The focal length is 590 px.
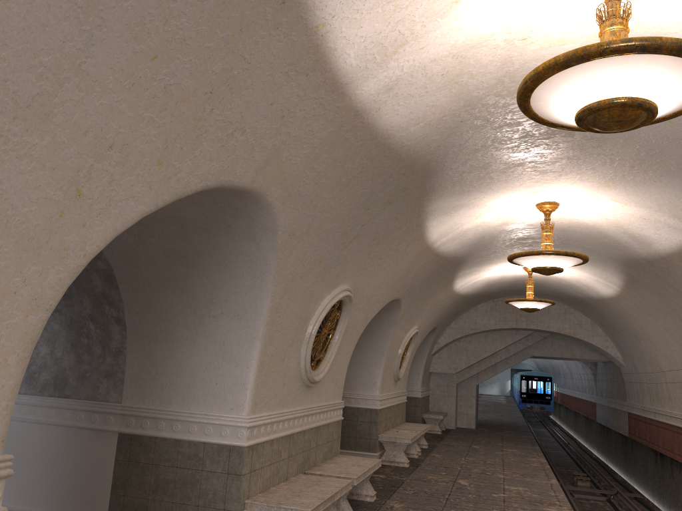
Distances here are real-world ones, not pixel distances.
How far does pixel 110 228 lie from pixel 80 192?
0.31 metres

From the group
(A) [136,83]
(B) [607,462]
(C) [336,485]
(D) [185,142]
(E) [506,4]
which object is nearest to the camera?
(A) [136,83]

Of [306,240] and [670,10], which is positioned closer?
[670,10]

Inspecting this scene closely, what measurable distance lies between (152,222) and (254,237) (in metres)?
0.84

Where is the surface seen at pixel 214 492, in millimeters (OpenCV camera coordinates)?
(-1111, 2079, 5172)

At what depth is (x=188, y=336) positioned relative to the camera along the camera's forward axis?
5463 millimetres

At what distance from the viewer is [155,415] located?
17.8 feet

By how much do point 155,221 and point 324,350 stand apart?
322 centimetres

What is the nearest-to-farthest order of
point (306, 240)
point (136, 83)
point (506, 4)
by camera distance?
point (136, 83), point (506, 4), point (306, 240)

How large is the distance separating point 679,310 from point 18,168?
10.1 meters

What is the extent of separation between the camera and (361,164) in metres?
4.88

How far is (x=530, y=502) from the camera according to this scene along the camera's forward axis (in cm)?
832

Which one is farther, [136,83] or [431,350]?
[431,350]

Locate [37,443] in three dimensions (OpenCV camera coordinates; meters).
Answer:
(-2.94, 1.82, 5.72)

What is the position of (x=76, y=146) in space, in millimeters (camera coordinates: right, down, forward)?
(-1146, -474, 2557)

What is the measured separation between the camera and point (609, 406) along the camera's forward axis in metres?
19.2

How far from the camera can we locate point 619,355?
1596 cm

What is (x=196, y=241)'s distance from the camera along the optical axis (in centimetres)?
493

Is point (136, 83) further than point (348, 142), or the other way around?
point (348, 142)

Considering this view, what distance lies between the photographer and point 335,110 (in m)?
3.96

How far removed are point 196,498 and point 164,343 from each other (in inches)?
55.4

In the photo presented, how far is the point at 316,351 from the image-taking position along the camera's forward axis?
685cm

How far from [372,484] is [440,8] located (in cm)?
725
